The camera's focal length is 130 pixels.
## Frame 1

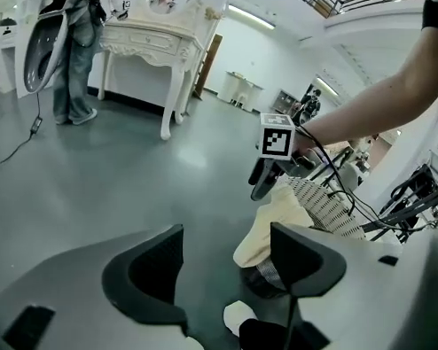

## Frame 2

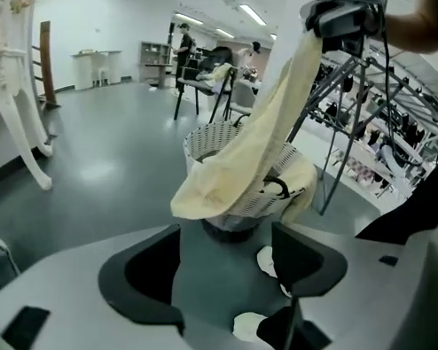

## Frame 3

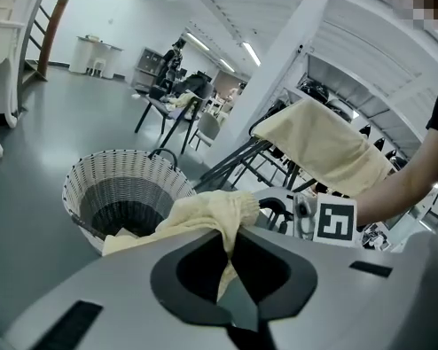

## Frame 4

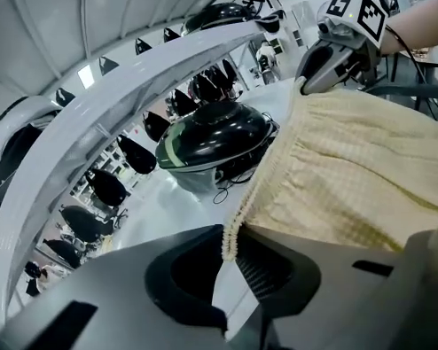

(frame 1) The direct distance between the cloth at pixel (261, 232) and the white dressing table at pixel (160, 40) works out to 109.7 centimetres.
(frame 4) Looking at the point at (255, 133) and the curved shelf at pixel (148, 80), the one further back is the point at (255, 133).
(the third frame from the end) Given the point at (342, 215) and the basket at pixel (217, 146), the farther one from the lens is the point at (342, 215).
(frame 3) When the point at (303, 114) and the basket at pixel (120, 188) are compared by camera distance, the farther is the basket at pixel (120, 188).
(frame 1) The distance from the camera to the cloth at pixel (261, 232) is 33.1 centimetres.
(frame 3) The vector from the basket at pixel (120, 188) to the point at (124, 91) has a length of 272.5 centimetres.
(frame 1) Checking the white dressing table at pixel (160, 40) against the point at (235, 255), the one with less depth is the point at (235, 255).
